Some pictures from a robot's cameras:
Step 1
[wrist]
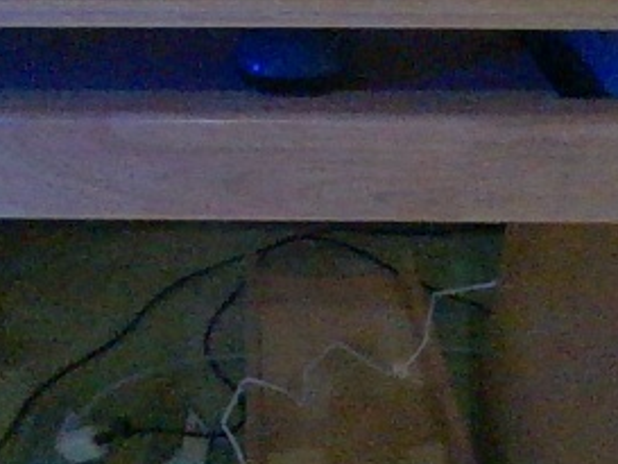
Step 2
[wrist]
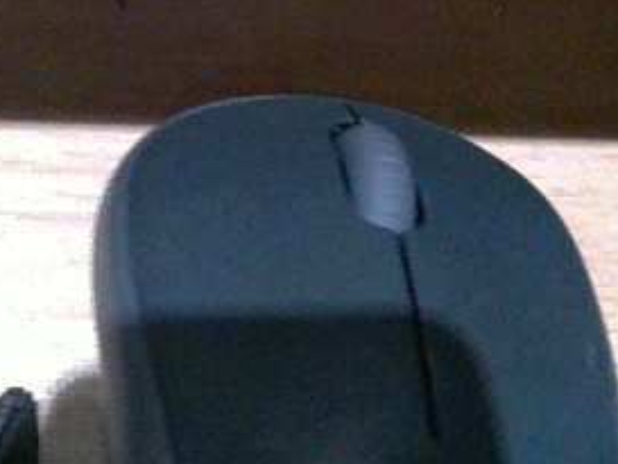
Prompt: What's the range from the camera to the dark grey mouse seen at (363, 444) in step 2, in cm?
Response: 8.2 cm

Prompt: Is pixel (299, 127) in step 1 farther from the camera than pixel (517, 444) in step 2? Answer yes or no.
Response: Yes

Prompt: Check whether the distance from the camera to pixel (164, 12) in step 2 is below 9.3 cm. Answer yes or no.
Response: No

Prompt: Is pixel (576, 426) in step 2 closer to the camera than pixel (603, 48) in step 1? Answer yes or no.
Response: Yes

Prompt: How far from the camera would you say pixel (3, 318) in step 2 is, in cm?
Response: 11.0 cm

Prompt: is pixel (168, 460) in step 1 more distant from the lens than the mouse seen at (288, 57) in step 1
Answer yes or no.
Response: Yes

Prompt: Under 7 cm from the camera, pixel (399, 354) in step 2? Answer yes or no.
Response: No

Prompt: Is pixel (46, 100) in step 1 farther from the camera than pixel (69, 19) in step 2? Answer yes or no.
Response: Yes

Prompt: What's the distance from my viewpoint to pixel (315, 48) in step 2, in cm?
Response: 13.4 cm

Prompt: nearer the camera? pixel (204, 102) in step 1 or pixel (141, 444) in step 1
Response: Pixel (204, 102) in step 1

